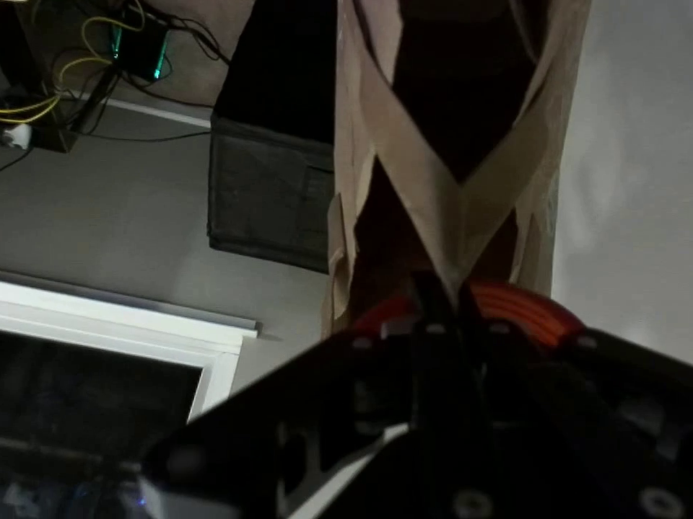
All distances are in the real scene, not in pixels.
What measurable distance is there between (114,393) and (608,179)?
4.652 ft

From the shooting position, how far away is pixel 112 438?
1.52 metres

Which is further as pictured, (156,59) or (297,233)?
(156,59)

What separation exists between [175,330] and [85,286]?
0.29 metres

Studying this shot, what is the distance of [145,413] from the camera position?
5.126 ft

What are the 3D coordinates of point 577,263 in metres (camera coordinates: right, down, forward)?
(0.402, 0.007, 0.922)

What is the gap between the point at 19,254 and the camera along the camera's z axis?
1.57 metres

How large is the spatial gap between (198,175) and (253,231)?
0.49m

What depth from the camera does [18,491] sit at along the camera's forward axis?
4.701ft

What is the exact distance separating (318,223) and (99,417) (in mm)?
854

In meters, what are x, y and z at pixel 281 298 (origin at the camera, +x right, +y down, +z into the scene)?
(-0.206, 0.122, 1.663)

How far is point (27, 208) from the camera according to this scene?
5.344 ft

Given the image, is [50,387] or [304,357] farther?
[50,387]

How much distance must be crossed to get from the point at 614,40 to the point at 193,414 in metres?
1.37

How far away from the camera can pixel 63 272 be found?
1574mm

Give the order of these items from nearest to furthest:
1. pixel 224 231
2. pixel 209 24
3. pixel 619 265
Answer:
pixel 619 265 → pixel 224 231 → pixel 209 24

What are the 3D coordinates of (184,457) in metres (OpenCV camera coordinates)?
(-0.026, 0.032, 0.086)

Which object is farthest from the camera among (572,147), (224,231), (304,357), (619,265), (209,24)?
(209,24)

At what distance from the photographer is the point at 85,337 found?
5.137 feet

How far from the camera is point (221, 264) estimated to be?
1.68 m

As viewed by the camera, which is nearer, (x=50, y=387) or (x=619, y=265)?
(x=619, y=265)

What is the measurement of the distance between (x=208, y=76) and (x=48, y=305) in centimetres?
98.6

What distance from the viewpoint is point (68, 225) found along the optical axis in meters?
1.63
